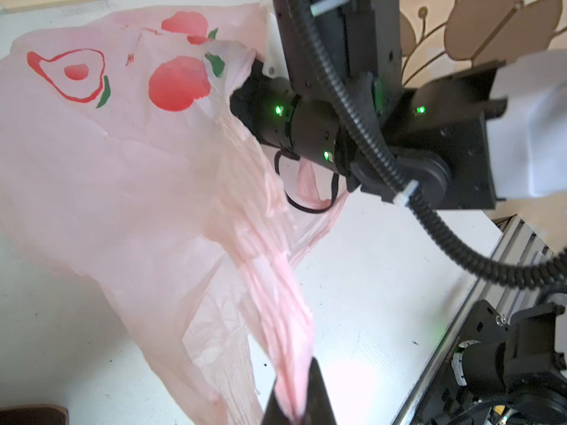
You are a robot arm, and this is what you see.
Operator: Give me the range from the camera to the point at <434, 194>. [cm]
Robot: roughly 14.8 centimetres
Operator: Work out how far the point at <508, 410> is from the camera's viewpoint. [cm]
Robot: roughly 33.6 centimetres
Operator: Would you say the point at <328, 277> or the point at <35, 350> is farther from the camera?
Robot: the point at <328, 277>
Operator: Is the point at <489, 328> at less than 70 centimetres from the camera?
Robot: yes
